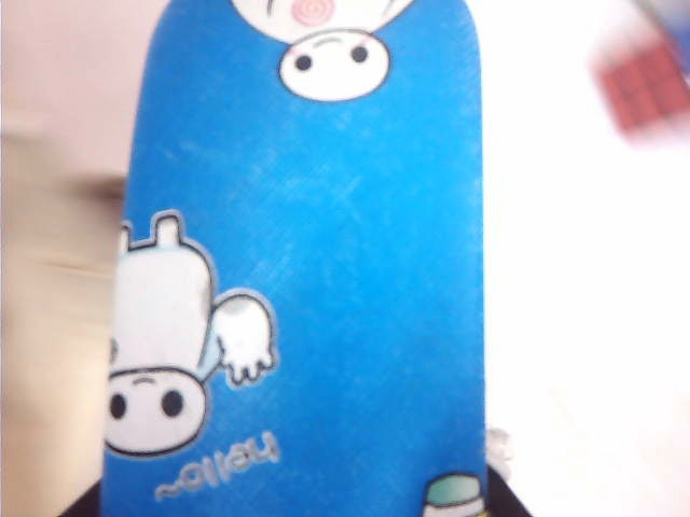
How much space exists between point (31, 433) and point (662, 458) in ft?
1.145

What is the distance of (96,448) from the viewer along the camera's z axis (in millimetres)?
246

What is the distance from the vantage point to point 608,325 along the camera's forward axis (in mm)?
292

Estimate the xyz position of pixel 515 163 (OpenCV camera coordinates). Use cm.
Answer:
(9.6, -5.5, 28.7)

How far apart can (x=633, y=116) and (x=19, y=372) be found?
0.356 m

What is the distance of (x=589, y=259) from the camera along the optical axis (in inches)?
11.49

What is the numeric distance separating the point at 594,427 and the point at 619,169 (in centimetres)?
15.4

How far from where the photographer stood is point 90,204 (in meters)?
0.248

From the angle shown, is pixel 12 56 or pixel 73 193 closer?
pixel 12 56

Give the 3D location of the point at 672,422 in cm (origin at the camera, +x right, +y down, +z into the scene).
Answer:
(19.3, 10.0, 29.6)

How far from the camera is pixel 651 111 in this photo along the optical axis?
271 millimetres

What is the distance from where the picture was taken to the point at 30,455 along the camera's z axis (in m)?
0.240

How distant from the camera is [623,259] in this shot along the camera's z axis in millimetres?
295

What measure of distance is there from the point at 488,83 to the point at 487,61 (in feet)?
0.042

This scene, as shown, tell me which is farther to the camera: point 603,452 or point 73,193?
point 603,452

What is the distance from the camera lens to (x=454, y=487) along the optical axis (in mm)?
77

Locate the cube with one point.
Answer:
(647,91)

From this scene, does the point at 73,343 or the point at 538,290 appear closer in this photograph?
the point at 73,343

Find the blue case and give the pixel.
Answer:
(303, 292)
